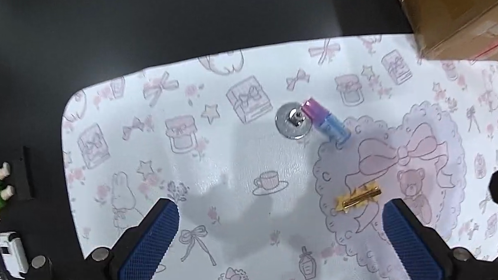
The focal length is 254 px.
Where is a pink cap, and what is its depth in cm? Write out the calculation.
Location: (314, 109)
Edge pixels: (304, 101), (323, 120)
Span in pixels = √((323 − 304)² + (120 − 101)²) = 27 px
True span ≈ 2.6 cm
Distance from the camera = focal length × true span / span in pixels = 254 × 2.6 / 27 = 24.5 cm
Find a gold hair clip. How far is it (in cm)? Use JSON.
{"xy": [359, 199], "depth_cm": 23.7}
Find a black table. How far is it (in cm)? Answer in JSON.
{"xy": [151, 0], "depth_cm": 24.6}
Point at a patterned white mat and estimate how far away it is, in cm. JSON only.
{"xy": [234, 227], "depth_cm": 22.0}
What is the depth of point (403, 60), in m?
0.281
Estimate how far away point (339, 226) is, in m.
0.234
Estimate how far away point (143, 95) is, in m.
0.228
